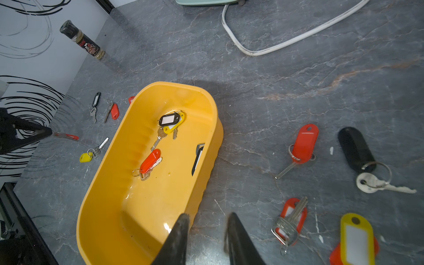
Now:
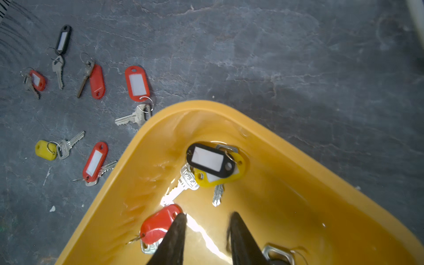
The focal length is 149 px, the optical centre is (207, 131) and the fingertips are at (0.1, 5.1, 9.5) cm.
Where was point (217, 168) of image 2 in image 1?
[172, 121]
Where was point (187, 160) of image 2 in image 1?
[159, 124]
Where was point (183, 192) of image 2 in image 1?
[160, 141]
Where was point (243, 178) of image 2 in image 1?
[184, 121]
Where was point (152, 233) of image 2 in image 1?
[146, 167]
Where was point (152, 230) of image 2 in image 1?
[145, 166]
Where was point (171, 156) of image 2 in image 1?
[151, 124]
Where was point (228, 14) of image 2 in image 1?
[172, 61]
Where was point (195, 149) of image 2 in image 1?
[163, 118]
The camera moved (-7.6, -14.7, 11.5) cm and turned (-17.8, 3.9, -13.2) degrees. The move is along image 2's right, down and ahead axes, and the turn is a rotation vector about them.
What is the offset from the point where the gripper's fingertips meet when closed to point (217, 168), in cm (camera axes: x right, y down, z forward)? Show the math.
In image 1: (172, 121)
Lens distortion: small
Without the rotation = (172, 121) rotated by (17.8, -3.9, 13.2) degrees = (167, 61)
Parallax in y = 61 - 168 = -107 px
Pixels from centre = 61 - 131 = -70 px
Depth = (focal length · move down - pixels from centre · move ahead) / parallax = (149 · (-14.7) - (-70) · 11.5) / (-107) = (-2190.3 - (-805)) / (-107) = -1385.3 / (-107) = 12.9 cm
Right of the camera ≈ 0.9 cm
Down from the camera ≈ 3.0 cm
Offset = (right, down, depth) - fingertips = (0.9, 3.0, 12.9) - (0.1, 5.1, 9.5) = (0.8, -2.1, 3.4) cm
Between the fingers? no
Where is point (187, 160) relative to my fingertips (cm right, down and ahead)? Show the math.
In image 1: (159, 124)
Lens distortion: small
Without the rotation = (159, 124) rotated by (17.8, -3.9, 13.2) degrees = (152, 61)
Parallax in y = 61 - 160 = -99 px
Pixels from centre = 61 - 131 = -70 px
Depth = (focal length · move down - pixels from centre · move ahead) / parallax = (149 · (-14.7) - (-70) · 11.5) / (-99) = (-2190.3 - (-805)) / (-99) = -1385.3 / (-99) = 14.0 cm
Right of the camera ≈ -1.9 cm
Down from the camera ≈ 2.5 cm
Offset = (right, down, depth) - fingertips = (-1.9, 2.5, 14.0) - (0.1, 5.1, 9.5) = (-2.0, -2.6, 4.5) cm
Between the fingers? no
